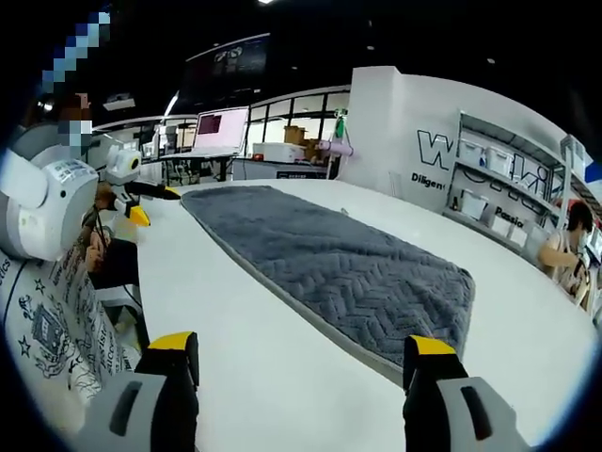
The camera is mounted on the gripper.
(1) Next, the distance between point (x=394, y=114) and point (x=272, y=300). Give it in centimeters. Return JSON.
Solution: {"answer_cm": 298.7}
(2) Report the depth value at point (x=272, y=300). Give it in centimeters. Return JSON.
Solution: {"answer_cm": 20.3}
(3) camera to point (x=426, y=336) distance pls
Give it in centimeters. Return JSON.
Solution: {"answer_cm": 15.9}
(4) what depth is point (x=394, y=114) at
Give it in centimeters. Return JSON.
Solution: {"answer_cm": 214.2}
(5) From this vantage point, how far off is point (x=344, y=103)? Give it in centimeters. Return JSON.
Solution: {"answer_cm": 313.5}
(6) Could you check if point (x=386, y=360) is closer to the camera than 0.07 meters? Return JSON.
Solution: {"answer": false}
